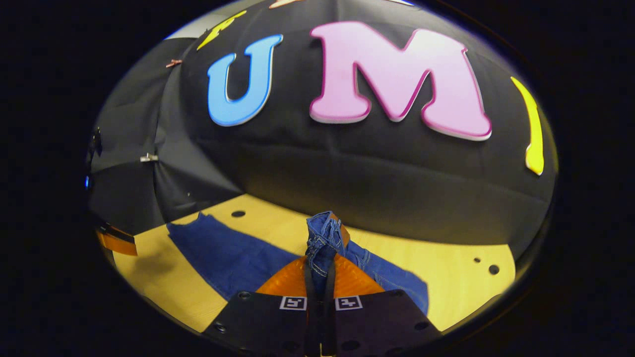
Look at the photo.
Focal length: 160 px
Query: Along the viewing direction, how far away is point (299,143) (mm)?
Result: About 298 mm from the camera.
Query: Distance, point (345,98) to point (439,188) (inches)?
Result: It's about 9.4 in.
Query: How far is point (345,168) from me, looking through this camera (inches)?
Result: That's 11.3 in.
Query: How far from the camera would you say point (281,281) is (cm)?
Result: 8.4 cm, roughly.
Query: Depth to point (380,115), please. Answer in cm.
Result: Around 20.8 cm.
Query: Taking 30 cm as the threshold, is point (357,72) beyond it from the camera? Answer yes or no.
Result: No
